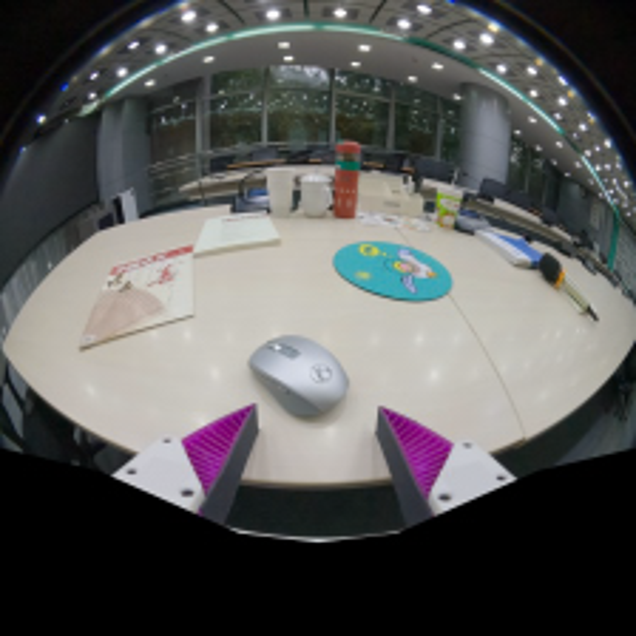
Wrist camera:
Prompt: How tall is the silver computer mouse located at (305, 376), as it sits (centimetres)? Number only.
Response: 3.3

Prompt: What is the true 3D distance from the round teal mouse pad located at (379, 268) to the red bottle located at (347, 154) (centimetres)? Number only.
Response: 36.6

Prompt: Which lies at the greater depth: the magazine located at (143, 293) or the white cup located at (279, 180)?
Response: white cup

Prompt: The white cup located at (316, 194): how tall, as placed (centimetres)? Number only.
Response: 11.1

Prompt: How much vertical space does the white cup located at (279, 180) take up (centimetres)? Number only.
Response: 13.6

